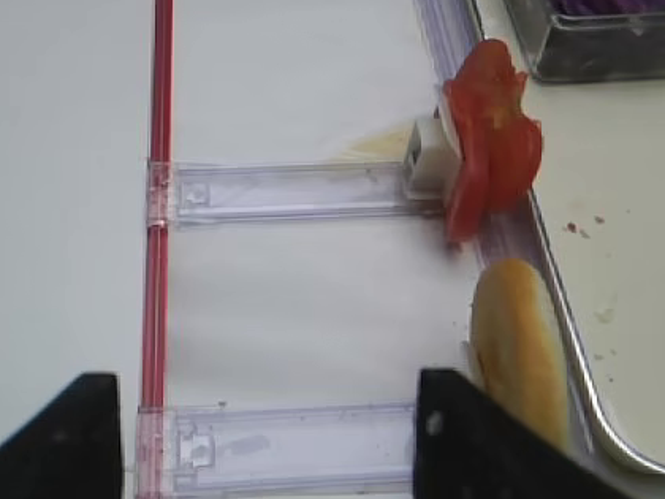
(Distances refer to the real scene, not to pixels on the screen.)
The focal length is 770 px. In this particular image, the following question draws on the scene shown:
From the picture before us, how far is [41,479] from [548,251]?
1.071 ft

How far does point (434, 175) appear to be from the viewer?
0.386 metres

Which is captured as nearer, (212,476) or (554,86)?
(212,476)

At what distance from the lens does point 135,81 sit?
441 mm

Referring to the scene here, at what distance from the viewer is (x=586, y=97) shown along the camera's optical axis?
0.455 metres

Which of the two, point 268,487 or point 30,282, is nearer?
point 268,487

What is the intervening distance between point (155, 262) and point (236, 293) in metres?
0.044

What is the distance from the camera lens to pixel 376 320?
14.49 inches

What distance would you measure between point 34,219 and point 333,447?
0.189m

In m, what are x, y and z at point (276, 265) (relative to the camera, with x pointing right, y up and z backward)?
(-0.028, -0.008, -0.380)

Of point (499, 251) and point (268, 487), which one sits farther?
point (499, 251)

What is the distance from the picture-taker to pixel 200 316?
0.362 metres

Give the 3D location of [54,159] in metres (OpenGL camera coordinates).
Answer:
(-0.149, 0.049, -0.406)

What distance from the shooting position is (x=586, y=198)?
0.415 meters

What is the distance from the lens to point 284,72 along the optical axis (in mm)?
454

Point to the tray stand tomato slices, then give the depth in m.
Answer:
(488, 141), 0.372 m

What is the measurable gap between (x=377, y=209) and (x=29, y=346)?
0.184m

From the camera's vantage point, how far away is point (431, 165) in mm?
381
